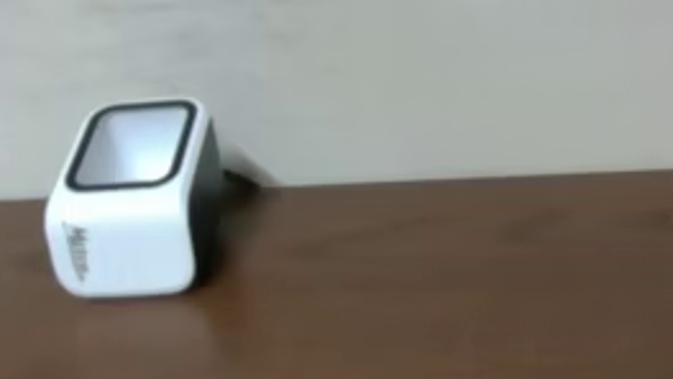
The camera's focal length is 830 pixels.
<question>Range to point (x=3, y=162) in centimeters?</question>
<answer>67.0 cm</answer>
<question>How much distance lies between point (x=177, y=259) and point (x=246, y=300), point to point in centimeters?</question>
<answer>4.6 cm</answer>
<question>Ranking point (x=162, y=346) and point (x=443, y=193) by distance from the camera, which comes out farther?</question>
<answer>point (x=443, y=193)</answer>
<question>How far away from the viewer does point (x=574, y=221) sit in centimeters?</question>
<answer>52.7 cm</answer>
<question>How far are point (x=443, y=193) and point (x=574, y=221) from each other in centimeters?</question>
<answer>10.1 cm</answer>
